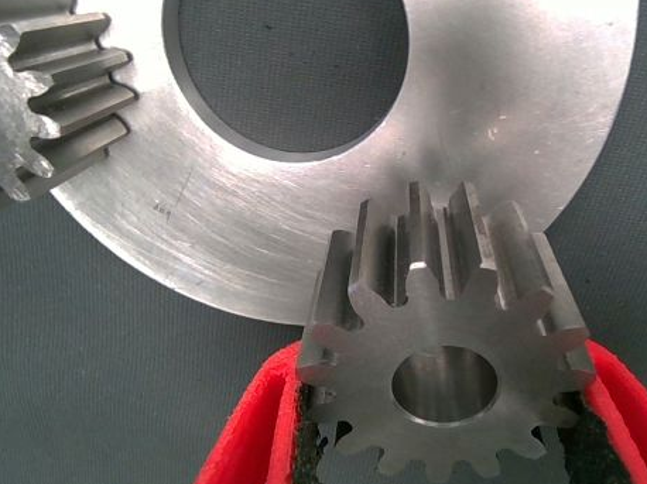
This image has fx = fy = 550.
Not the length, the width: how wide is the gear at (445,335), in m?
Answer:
0.040
